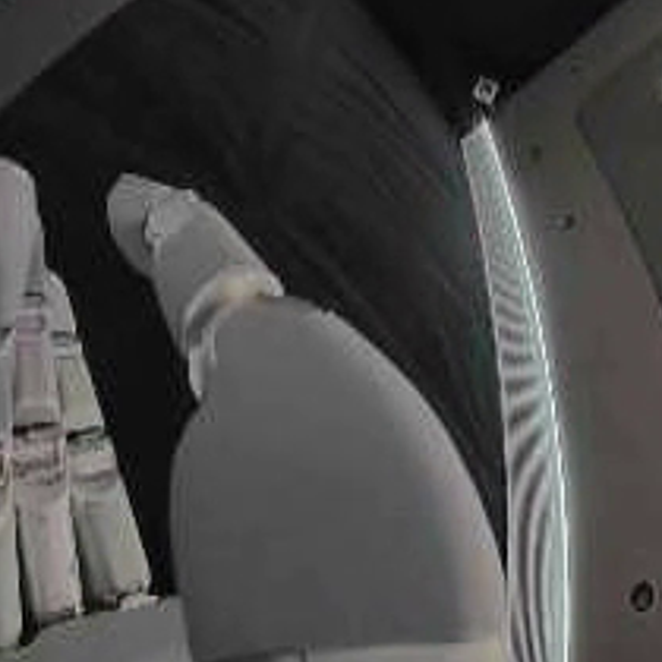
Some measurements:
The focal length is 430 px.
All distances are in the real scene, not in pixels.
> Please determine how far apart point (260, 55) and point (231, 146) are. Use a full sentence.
The real-world distance between point (260, 55) and point (231, 146) is approximately 0.52 m.
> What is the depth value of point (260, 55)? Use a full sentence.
Looking through the camera, point (260, 55) is about 1.46 m away.
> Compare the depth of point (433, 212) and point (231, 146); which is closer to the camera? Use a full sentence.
From the camera's viewpoint, the closer of point (433, 212) and point (231, 146) is point (231, 146).
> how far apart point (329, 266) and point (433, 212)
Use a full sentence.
The direct distance between point (329, 266) and point (433, 212) works out to 0.90 m.
